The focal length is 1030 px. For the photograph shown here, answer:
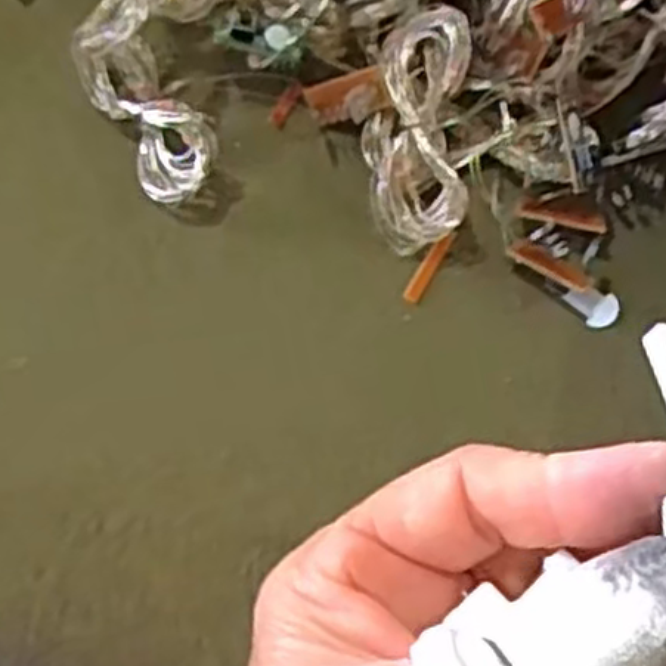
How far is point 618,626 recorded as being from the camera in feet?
0.525

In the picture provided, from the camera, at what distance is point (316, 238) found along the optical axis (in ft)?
0.896

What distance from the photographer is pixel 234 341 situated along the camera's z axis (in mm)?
264

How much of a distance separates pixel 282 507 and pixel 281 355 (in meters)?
0.039

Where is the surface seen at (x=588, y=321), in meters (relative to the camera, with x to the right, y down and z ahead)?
(0.065, -0.002, 0.268)

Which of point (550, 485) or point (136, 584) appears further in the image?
point (136, 584)

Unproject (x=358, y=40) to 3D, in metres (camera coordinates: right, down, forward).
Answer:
(0.006, -0.075, 0.284)

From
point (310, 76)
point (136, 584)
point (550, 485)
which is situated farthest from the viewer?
point (310, 76)

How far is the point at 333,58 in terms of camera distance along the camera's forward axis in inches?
11.00

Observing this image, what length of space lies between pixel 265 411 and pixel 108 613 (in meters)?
0.063

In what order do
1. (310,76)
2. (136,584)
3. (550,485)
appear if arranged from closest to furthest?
(550,485), (136,584), (310,76)

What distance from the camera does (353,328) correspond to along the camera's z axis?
0.266 metres

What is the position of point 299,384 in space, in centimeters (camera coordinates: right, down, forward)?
(-0.9, 1.3, 26.1)

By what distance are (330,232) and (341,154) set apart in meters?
0.022

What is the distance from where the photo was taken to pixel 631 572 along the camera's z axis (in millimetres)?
162

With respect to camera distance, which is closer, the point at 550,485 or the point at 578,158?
the point at 550,485

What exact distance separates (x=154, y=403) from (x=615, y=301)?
0.120 m

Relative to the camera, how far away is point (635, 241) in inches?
10.76

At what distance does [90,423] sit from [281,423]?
48mm

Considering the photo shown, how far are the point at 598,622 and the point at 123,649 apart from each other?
0.128 meters

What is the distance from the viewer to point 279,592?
192mm

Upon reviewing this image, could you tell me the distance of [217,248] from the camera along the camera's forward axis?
0.272 meters

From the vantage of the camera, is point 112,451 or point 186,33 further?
point 186,33
